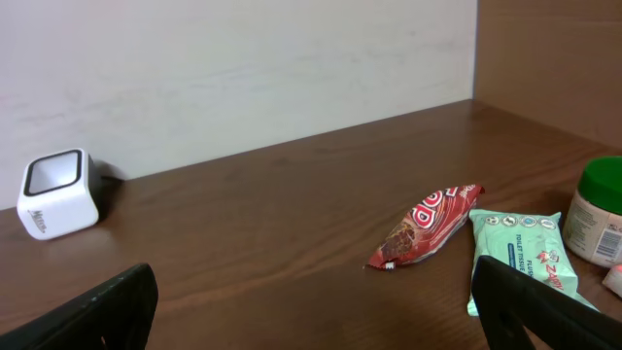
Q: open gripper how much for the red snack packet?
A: About 48 millimeters across.
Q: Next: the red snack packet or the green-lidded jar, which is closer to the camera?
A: The green-lidded jar is nearer.
